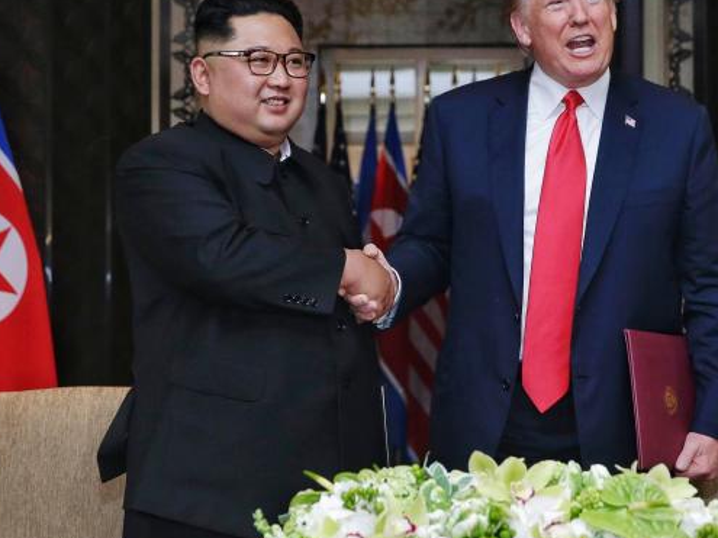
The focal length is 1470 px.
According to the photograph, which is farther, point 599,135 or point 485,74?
point 485,74

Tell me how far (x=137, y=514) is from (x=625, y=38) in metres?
3.73

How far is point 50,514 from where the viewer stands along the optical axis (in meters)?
2.22

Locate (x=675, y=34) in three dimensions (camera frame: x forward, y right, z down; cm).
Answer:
(509, 111, -82)

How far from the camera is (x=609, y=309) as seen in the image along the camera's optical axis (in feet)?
7.43

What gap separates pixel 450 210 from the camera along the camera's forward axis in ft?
8.07

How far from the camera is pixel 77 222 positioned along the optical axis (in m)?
4.32

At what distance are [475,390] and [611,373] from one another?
0.21 metres

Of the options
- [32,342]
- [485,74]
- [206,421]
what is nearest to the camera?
[206,421]

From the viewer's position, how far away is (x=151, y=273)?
2.18 meters

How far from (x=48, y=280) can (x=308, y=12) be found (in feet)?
18.0

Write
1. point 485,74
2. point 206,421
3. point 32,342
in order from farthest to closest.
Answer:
point 485,74, point 32,342, point 206,421

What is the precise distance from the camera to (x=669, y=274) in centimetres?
233

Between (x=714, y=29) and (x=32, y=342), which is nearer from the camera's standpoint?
(x=32, y=342)

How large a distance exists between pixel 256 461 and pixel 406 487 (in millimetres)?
723

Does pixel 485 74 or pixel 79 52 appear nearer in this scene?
pixel 79 52

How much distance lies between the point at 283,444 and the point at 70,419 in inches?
15.2

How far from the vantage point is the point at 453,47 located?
9184mm

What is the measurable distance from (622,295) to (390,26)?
7.16 m

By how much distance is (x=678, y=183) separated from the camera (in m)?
2.31

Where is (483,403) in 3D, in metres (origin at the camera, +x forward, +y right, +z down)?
(2.26, 0.19, 0.21)

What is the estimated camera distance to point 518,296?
2.28 m

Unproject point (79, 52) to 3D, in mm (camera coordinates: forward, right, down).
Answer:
(4372, -828, -640)
